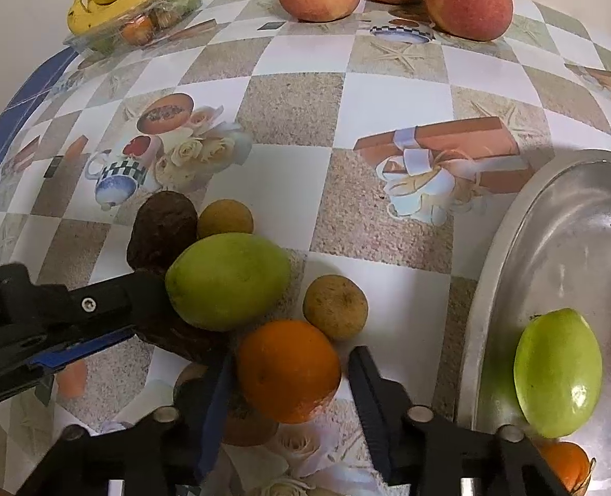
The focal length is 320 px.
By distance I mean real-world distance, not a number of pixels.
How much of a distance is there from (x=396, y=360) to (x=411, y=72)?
174mm

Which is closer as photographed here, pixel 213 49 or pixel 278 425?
pixel 278 425

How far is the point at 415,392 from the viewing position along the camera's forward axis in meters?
0.116

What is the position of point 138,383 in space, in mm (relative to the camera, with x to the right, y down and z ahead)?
(-85, 68, 135)

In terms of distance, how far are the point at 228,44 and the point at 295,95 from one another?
111 millimetres

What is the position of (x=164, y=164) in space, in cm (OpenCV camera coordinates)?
(-9.2, -5.7, 19.0)

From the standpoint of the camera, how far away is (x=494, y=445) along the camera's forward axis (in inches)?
2.40

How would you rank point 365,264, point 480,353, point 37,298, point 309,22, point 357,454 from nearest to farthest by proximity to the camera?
point 37,298
point 480,353
point 357,454
point 365,264
point 309,22

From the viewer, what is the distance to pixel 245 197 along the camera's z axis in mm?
167

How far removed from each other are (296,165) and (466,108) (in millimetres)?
109

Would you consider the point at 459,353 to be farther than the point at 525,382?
Yes

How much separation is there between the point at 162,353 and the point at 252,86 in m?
0.178

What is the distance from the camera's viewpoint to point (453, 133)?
0.512 ft

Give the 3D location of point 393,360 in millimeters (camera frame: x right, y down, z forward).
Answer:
(37, 46, 123)

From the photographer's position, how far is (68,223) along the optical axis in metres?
0.192

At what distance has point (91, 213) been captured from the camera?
18.9 centimetres

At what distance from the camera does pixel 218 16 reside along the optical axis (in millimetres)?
280

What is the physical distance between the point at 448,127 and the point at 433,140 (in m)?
0.015

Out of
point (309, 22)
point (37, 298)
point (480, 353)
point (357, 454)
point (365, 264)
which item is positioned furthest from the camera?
point (309, 22)

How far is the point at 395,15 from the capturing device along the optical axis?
227 mm

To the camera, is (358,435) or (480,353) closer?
(480,353)

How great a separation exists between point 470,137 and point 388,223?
0.242ft

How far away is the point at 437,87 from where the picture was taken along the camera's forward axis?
0.170 metres
